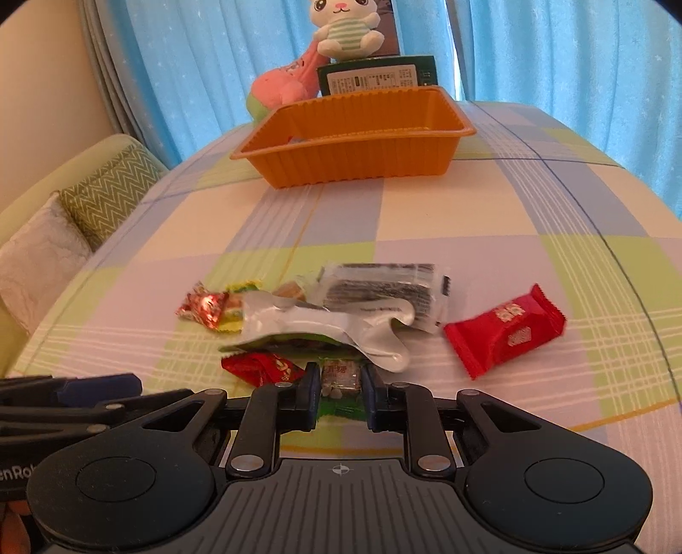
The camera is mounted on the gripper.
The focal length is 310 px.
(1) What's the depth to the red packet at 507,327?
Solution: 14.7 cm
(2) How far does the camera sit from the small green-wrapped candy at 342,378?
Solution: 12.9 cm
(3) Determine whether the red-foil candy at 203,307 or the silver pouch at 323,327 is closer to the camera.
Solution: the silver pouch
(4) Is the green box at 380,78 out past 90 cm from the camera? Answer yes or no.
Solution: no
(5) Estimate the camera's range to the grey-white packet at 383,289.
Solution: 19.1 cm
